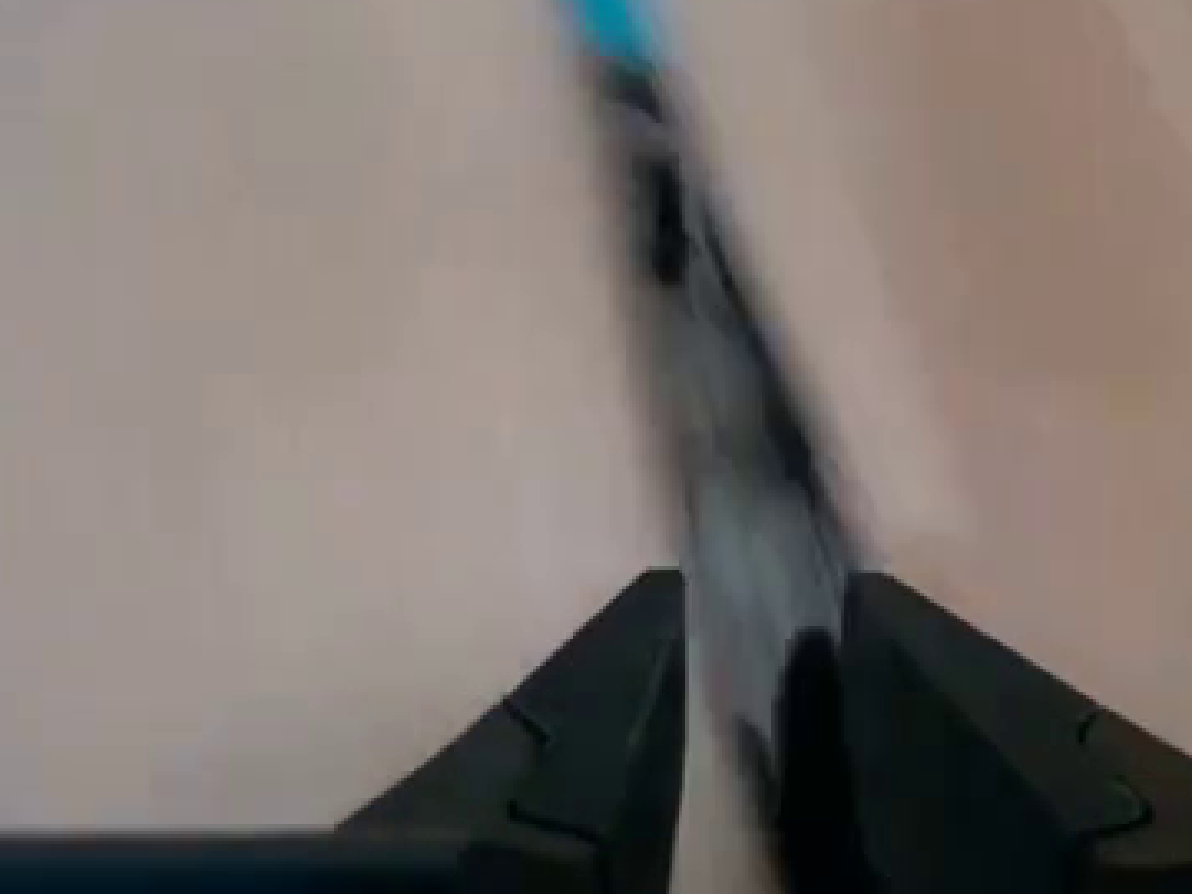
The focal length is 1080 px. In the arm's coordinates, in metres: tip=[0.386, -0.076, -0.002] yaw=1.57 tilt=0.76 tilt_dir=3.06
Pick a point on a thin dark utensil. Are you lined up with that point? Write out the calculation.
Thin dark utensil: pixel (713, 412)
Spot straight below the gripper: (754, 646)
Error right in the picture: about -0.005 m
Error up in the picture: about 0.028 m
Picture right, in the arm's axes = (cos(yaw), sin(yaw)) = (cos(1.57), sin(1.57)) = (0.001, 1.000)
Picture up, in the arm's axes = (-sin(yaw), cos(yaw)) = (-1.000, 0.001)
Move = error right * picture right + error up * picture up = -0.005 * (0.001, 1.000) + 0.028 * (-1.000, 0.001) = (-0.028, -0.005) m
New position = tip + move = (0.386, -0.076) + (-0.028, -0.005) = (0.358, -0.081) m
Length of the move = sqrt((-0.028)^2 + (-0.005)^2) = 0.028 m
Lined up (within 0.02 m)? 0.028 >= 0.02, so no
